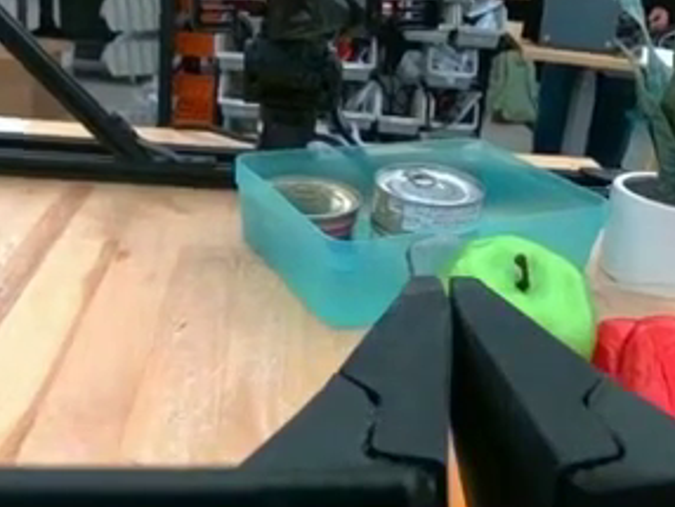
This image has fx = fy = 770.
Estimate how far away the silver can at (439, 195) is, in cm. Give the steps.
Actual size ≈ 8.5 cm
Edge pixels: (374, 201), (482, 192)
Size in the image = √((482 - 374)² + (201 - 192)²) = 108 px
Distance = focal length · actual size / size in the image = 770 · 8.5 / 108 = 60.6 cm
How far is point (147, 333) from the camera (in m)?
0.482
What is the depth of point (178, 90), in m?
2.807
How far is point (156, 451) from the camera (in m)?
0.380
